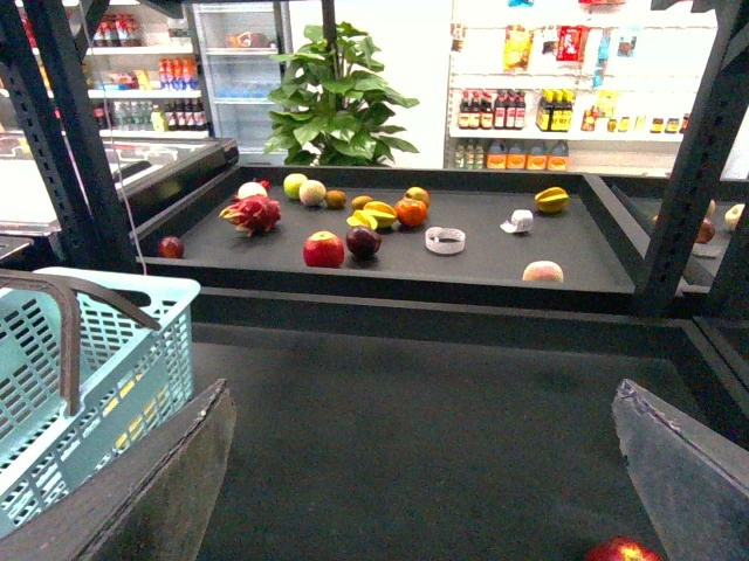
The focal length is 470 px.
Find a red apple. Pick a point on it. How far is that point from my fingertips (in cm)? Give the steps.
Where the fingertips would meet: pixel (411, 390), depth ~ 10.0 cm
Red apple: pixel (323, 246), depth ~ 107.5 cm
Ahead = object depth - fingertip depth = 107.5 - 10.0 = 97.5 cm
Right of the fingertips ~ -12.6 cm
Down from the fingertips ~ -11.5 cm
Distance = sqrt(ahead**2 + right**2 + down**2) = sqrt(97.5**2 + (-12.6)**2 + (-11.5)**2) = 99.0 cm
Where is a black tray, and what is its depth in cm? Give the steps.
Pixel: (586, 239)
Edge pixels: (154, 218), (634, 245)
Size in pixels = sqrt((634 - 154)**2 + (245 - 218)**2) = 481 px
Physical size ~ 116.2 cm
Distance = focal length * physical size / size in pixels = 470 * 116.2 / 481 = 113.5 cm
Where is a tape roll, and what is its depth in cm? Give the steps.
Pixel: (442, 240)
Edge pixels: (426, 240), (465, 240)
Size in pixels = 465 - 426 = 39 px
Physical size ~ 9.7 cm
Distance = focal length * physical size / size in pixels = 470 * 9.7 / 39 = 116.9 cm
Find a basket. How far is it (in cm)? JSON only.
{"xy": [61, 433], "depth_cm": 39.7}
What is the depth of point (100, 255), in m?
0.941
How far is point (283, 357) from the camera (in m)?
0.822
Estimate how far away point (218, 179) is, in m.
1.509
